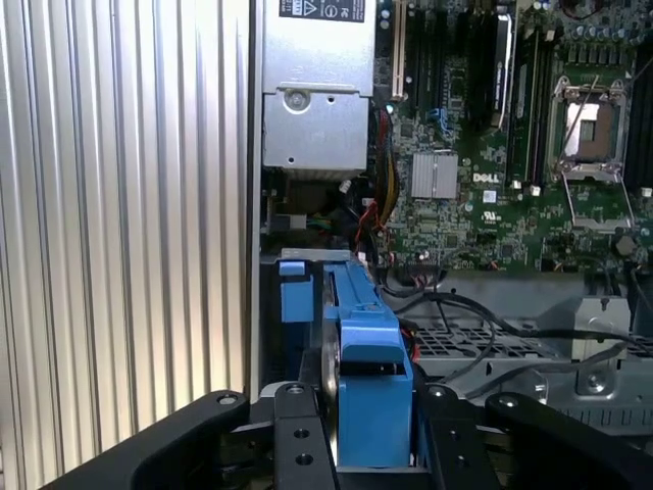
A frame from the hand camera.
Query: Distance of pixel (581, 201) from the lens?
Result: Depth: 41.0 centimetres.
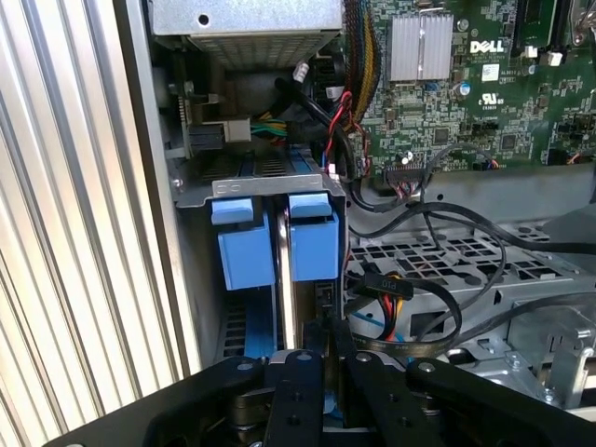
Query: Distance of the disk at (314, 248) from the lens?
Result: Depth: 15.9 centimetres.
